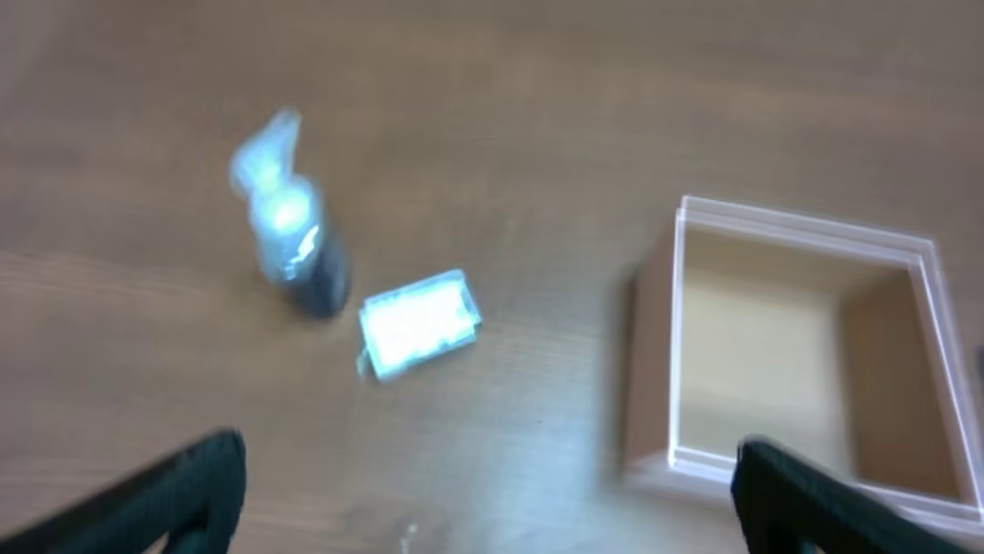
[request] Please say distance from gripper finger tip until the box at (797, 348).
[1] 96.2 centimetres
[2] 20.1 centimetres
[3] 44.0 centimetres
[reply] 3
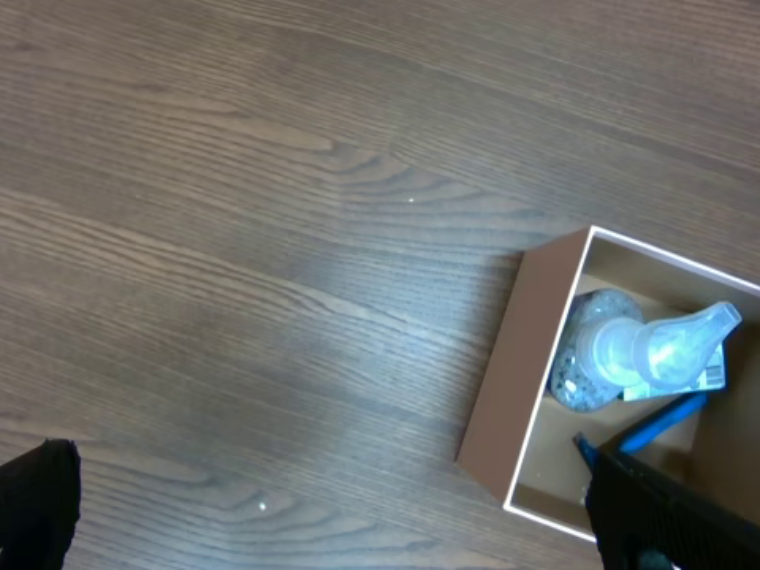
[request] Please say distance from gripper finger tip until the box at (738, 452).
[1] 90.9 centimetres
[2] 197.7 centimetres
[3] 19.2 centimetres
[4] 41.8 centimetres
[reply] 4
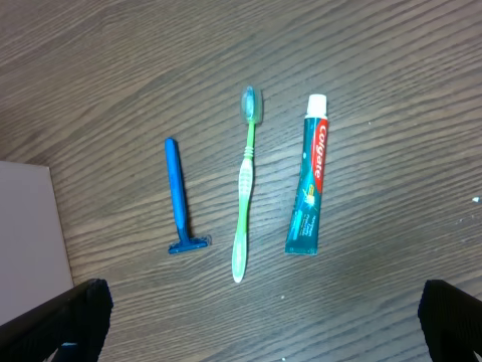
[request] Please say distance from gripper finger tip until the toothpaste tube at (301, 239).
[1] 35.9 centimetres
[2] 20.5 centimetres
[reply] 2
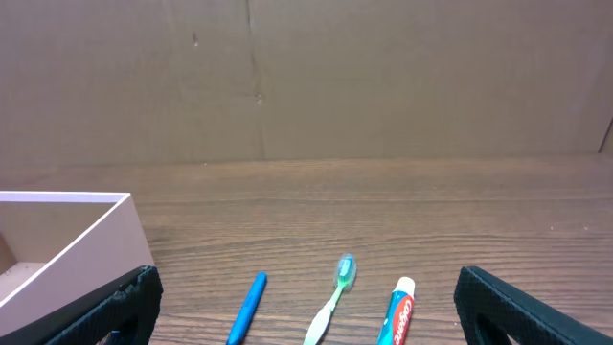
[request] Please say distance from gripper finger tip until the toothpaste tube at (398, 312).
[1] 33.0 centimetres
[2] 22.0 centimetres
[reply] 2
